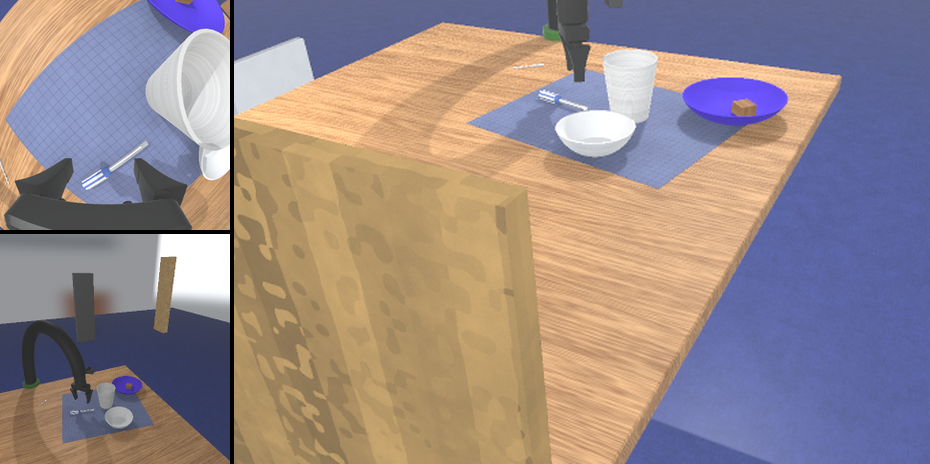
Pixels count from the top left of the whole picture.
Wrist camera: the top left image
Which sits in front relative to the camera, the cup at 202,90 or the bowl at 220,158?
1) the bowl 2) the cup
2) the cup
I want to know how far the screwdriver at 108,170 is from the camera.
1) 0.105 m 2) 0.160 m 3) 0.069 m 4) 0.244 m
2) 0.160 m
Based on this photo, what's the distance between the screwdriver at 108,170 and the cup at 202,90?
1) 0.065 m 2) 0.251 m 3) 0.160 m 4) 0.102 m
3) 0.160 m
